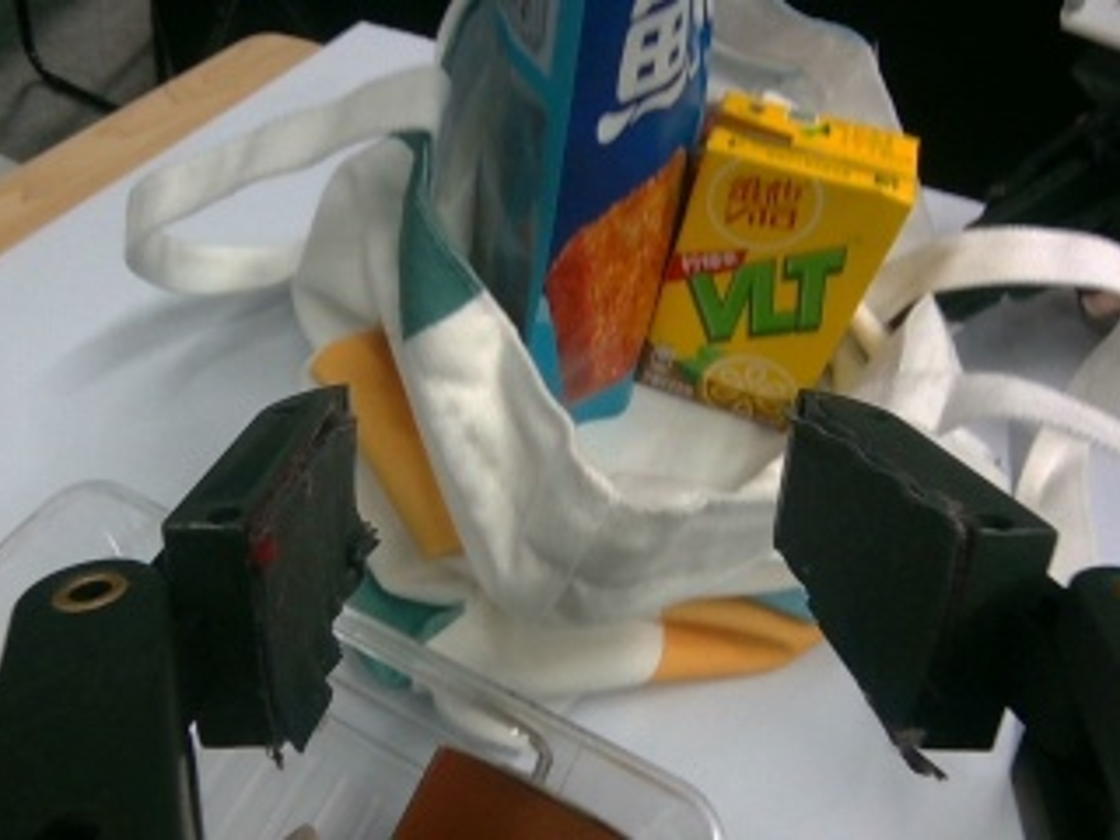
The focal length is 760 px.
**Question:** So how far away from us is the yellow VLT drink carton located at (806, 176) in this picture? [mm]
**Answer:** 225

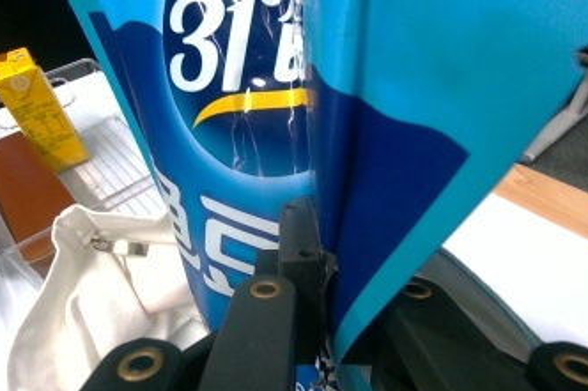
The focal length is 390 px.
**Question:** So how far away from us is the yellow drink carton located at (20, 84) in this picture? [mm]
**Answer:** 350

